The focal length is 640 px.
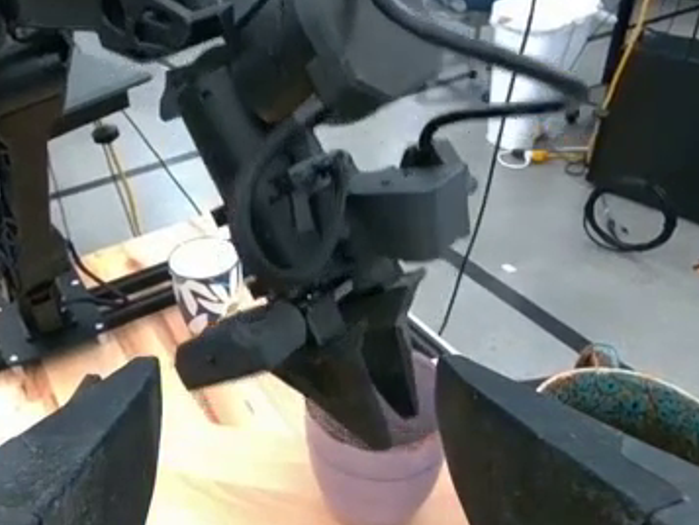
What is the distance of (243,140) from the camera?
0.292 meters

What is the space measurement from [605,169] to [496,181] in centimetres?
43.8

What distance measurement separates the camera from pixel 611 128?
8.361 feet

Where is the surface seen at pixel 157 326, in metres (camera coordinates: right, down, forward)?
(-0.246, 0.082, 0.785)

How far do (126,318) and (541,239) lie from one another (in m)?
2.007

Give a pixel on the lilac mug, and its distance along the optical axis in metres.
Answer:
(369, 459), 0.349 metres

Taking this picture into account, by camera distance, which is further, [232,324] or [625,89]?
[625,89]

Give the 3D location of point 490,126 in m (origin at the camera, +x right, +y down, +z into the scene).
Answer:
(0.675, -0.671, 3.301)

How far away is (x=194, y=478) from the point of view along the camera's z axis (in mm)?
441

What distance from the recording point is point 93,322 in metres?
0.749

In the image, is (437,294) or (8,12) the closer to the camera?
(8,12)

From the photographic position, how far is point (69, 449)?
66 mm

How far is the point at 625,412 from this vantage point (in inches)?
15.35

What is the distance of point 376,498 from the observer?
37.2 cm

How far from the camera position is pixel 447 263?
2.392 metres

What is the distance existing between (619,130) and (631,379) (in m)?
2.363

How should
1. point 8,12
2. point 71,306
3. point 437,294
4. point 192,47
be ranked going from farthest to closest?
point 437,294
point 71,306
point 8,12
point 192,47

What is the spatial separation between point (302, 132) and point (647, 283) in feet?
7.418
